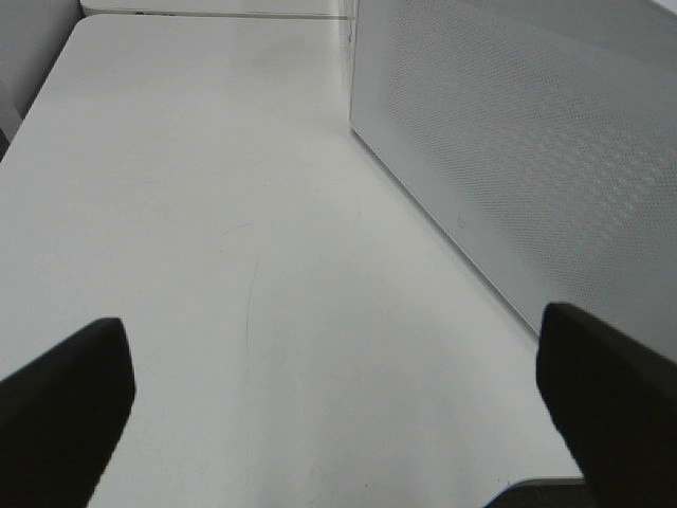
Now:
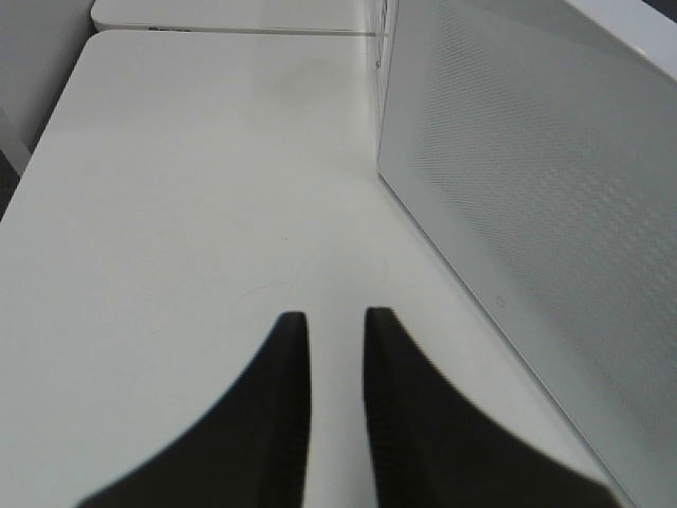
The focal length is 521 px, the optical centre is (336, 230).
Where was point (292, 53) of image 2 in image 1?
[270, 33]
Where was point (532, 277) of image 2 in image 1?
[485, 190]
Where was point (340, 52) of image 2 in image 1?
[315, 32]
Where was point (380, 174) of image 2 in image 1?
[353, 129]
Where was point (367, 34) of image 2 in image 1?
[340, 17]
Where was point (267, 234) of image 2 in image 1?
[247, 180]
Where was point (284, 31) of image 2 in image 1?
[262, 15]
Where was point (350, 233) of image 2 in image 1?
[325, 179]
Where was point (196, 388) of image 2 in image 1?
[181, 306]
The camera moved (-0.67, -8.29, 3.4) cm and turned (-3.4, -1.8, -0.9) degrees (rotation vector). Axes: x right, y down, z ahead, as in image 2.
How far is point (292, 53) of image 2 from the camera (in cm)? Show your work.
Same point in image 1: (270, 33)
Lens distortion: small
Without the rotation = (270, 33) rotated by (3.4, 1.8, 0.9) degrees = (289, -3)
Parallax in y = -3 - 53 = -56 px
Pixels from centre = -3 - 230 = -233 px
Depth = (focal length * move down - pixels from centre * move ahead) / parallax = (521 * (-8.29) - (-233) * 3.4) / (-56) = (-4319.09 - (-792.2)) / (-56) = -3526.89 / (-56) = 63.0 cm
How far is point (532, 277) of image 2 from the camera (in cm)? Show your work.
Same point in image 1: (485, 190)
Lens distortion: small
Without the rotation = (485, 190) rotated by (3.4, 1.8, 0.9) degrees = (505, 161)
Parallax in y = 161 - 277 = -116 px
Pixels from centre = 161 - 230 = -69 px
Depth = (focal length * move down - pixels from centre * move ahead) / parallax = (521 * (-8.29) - (-69) * 3.4) / (-116) = (-4319.09 - (-234.6)) / (-116) = -4084.49 / (-116) = 35.2 cm
